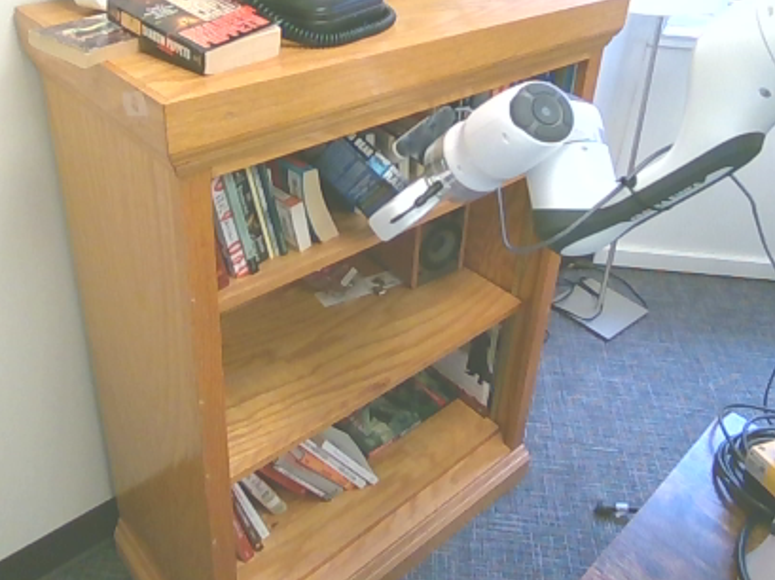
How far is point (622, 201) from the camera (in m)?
0.77
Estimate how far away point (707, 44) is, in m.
0.69
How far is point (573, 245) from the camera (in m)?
0.82
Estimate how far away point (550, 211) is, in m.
0.82
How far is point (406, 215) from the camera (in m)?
0.88
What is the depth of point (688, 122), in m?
0.71
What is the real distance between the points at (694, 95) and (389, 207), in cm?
34.8
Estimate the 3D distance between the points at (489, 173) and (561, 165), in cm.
8.0
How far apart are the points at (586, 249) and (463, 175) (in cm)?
15.7
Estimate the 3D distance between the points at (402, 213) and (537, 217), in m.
0.15
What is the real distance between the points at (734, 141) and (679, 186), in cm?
6.7
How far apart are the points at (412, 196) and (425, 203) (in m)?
0.02
